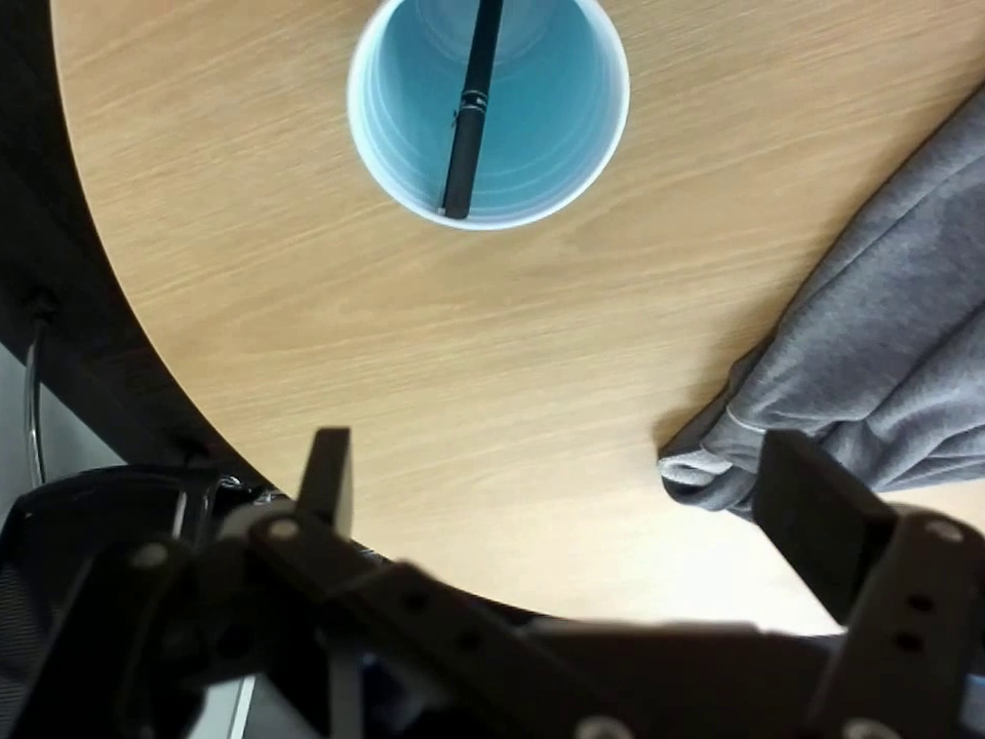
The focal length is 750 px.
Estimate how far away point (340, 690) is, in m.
0.098
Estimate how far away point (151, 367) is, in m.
1.506
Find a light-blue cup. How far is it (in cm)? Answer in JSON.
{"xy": [556, 111], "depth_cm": 30.2}
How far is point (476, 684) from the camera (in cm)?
7.7
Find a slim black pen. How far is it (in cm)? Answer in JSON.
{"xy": [470, 119], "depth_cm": 28.9}
